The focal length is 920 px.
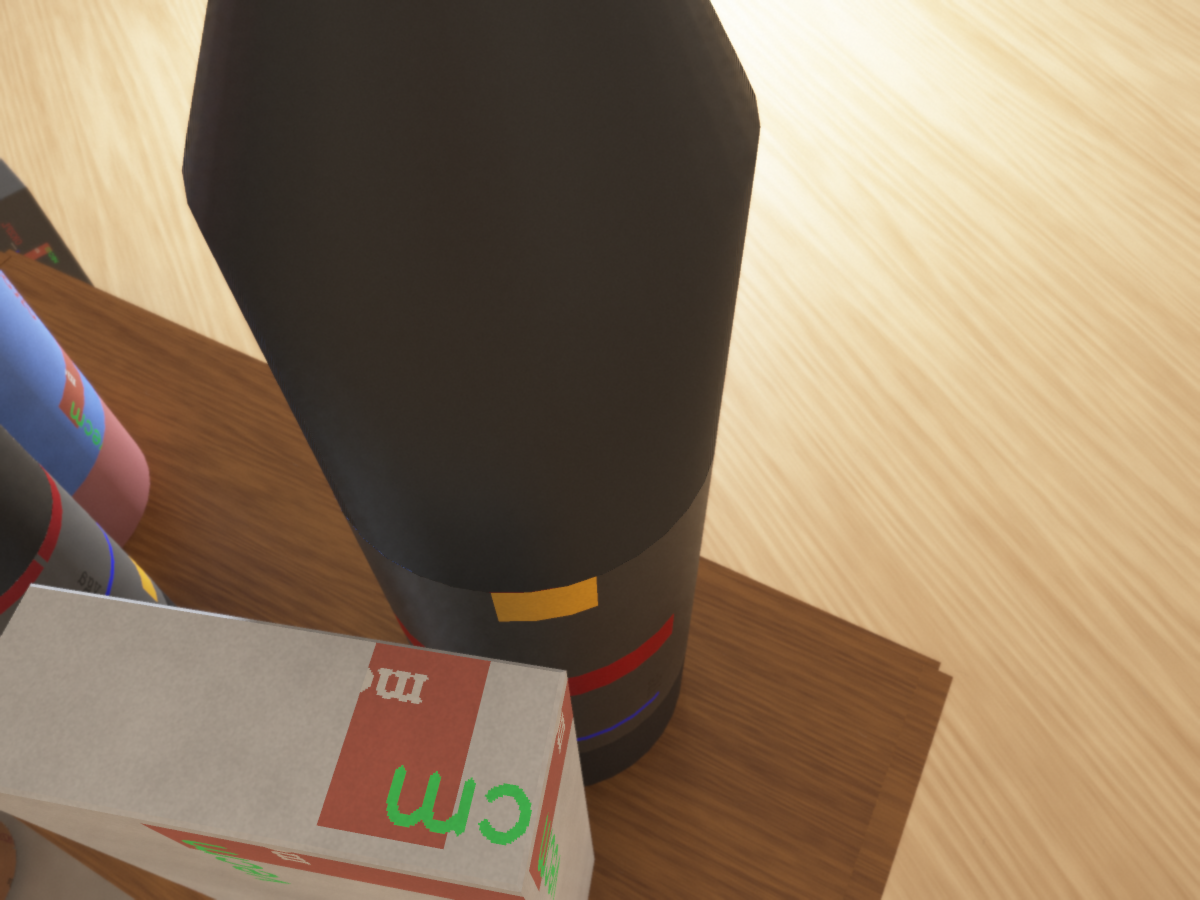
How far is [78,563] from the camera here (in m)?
0.252

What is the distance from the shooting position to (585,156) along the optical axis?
112 mm

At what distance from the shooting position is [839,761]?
31.4cm

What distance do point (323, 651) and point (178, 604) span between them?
226 millimetres

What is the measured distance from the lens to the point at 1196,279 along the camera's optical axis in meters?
1.102

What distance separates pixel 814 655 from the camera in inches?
13.20

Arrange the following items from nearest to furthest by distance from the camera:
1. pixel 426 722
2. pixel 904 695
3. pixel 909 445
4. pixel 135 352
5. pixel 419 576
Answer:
1. pixel 426 722
2. pixel 419 576
3. pixel 904 695
4. pixel 135 352
5. pixel 909 445

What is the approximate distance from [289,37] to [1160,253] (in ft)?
4.149

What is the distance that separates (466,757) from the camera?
148 mm

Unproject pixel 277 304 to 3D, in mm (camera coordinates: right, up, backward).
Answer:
(-43, 19, -124)

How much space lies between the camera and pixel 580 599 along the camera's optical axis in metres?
0.190

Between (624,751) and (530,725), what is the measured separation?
15.5 centimetres

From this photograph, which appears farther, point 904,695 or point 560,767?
point 904,695

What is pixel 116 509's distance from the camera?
1.173ft

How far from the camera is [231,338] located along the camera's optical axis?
3.561ft

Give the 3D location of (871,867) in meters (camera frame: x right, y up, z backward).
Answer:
(0.087, -0.133, -0.295)

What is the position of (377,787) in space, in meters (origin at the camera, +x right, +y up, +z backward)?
(-0.035, -0.053, -0.146)

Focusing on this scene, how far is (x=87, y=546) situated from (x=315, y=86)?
20.0 cm

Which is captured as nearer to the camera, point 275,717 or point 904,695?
point 275,717

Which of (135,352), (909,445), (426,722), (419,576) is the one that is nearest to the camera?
(426,722)

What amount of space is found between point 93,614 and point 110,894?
0.364m

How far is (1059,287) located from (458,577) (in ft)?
3.633

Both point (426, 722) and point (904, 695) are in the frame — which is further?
point (904, 695)
